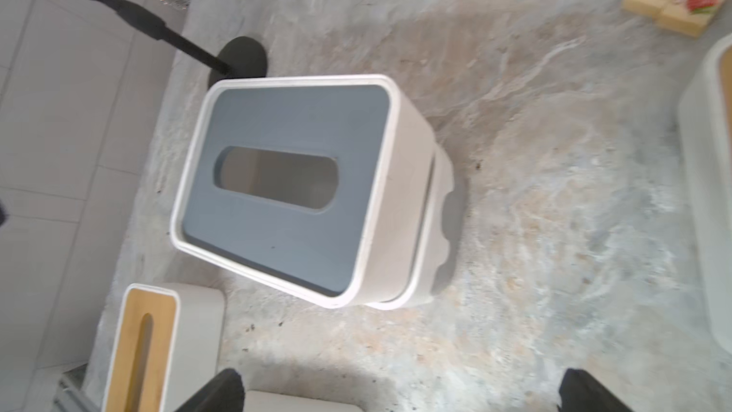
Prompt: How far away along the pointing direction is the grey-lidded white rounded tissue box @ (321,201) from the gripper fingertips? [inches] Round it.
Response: 4 inches

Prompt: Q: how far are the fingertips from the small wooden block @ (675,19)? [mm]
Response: 318 millimeters

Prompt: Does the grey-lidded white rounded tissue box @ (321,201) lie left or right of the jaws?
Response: Left

